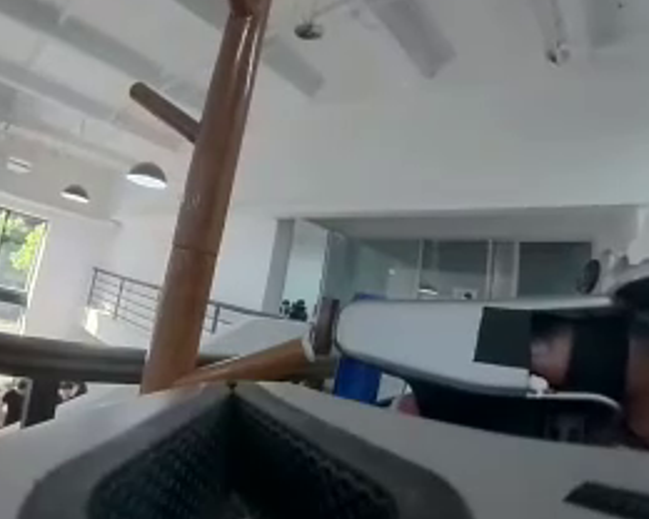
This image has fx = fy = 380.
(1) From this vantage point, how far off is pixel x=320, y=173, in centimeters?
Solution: ~444.0 centimeters
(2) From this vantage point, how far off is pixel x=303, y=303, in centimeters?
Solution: ~533.0 centimeters
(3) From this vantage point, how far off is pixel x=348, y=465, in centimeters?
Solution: ~7.2 centimeters
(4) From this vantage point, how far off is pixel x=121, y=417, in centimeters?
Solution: ~7.6 centimeters
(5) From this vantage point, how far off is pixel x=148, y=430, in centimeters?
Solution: ~7.4 centimeters
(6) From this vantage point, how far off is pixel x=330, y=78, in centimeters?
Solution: ~401.5 centimeters
